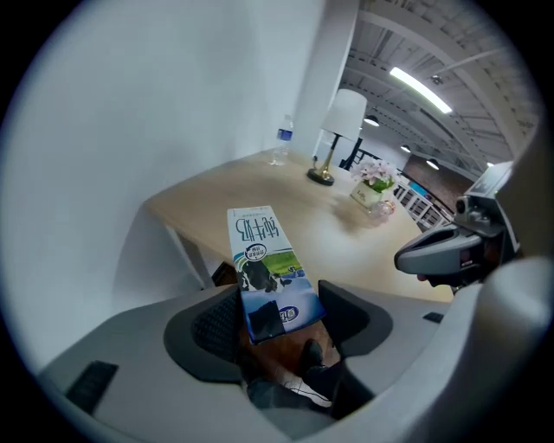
* **width of the small carton seen at (281, 304) in scene (cm):** 5
* **farther of the bottle seen at (286, 128) and the small carton seen at (281, 304):** bottle
